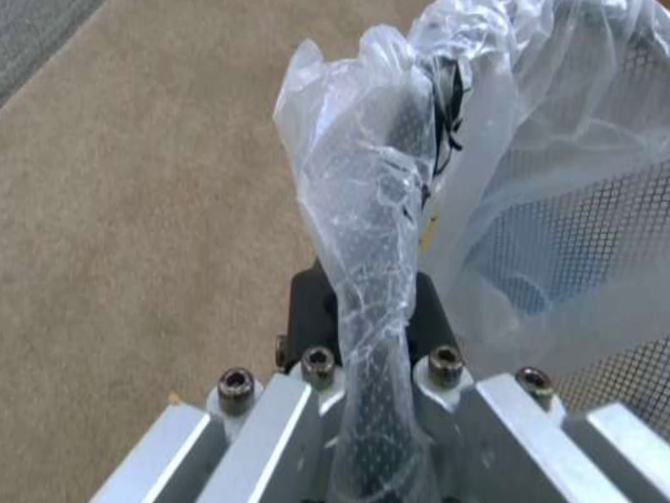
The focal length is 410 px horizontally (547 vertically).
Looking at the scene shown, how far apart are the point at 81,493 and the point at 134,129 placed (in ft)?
1.157

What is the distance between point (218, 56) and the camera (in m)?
0.671

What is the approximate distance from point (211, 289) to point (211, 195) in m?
0.110

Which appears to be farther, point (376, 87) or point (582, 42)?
point (582, 42)

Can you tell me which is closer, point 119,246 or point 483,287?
point 483,287

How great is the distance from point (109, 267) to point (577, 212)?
0.447m

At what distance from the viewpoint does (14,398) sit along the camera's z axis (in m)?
0.363

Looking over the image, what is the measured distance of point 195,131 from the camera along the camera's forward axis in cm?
58.1

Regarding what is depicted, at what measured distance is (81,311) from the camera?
1.370 feet

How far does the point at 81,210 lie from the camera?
1.544 feet

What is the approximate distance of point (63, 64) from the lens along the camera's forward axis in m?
0.565

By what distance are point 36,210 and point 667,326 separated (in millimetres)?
566

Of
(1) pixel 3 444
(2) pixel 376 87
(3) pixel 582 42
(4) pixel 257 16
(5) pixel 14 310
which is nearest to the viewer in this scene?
(2) pixel 376 87

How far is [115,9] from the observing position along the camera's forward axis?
65.0 cm

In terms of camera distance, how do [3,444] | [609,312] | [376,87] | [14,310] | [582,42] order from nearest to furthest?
[376,87] < [582,42] < [609,312] < [3,444] < [14,310]

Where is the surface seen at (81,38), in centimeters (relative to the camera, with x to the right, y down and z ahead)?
(-37.6, -23.9, 59.8)

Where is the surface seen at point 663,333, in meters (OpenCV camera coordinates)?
(0.163, 0.031, 0.206)

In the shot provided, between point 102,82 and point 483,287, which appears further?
point 102,82

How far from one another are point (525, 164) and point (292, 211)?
1.361ft

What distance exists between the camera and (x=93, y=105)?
0.547 m

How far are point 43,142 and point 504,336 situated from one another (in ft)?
1.797

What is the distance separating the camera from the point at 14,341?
0.385 metres

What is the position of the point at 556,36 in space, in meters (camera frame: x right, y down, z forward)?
(0.074, -0.054, 0.140)
